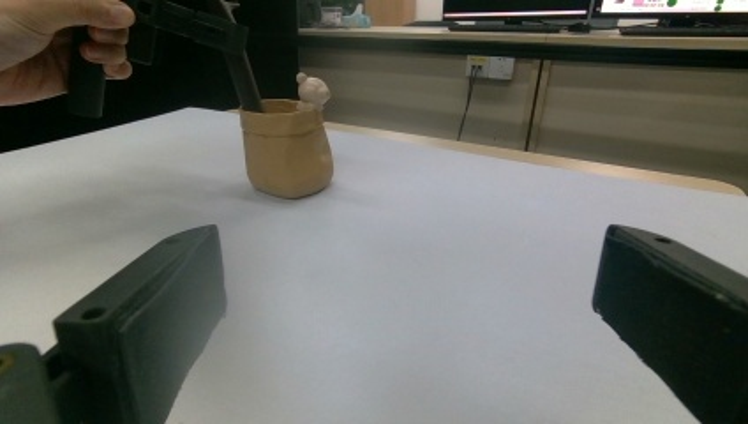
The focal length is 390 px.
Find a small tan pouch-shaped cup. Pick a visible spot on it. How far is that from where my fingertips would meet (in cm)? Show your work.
Where the fingertips would meet: at (403, 234), depth ≈ 11.2 cm
Small tan pouch-shaped cup: at (286, 145), depth ≈ 33.2 cm
Forward = object depth - fingertip depth = 33.2 - 11.2 = 22.0 cm
Right of the fingertips ≈ -8.4 cm
Down from the fingertips ≈ -6.3 cm
Straight-line distance = √(forward² + right² + down²) = √(22.0² + (-8.4)² + (-6.3)²) = 24.4 cm
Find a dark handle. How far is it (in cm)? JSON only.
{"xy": [87, 82], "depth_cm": 30.5}
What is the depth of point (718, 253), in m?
0.27
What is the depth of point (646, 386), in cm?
17.6
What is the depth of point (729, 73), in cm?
110.5
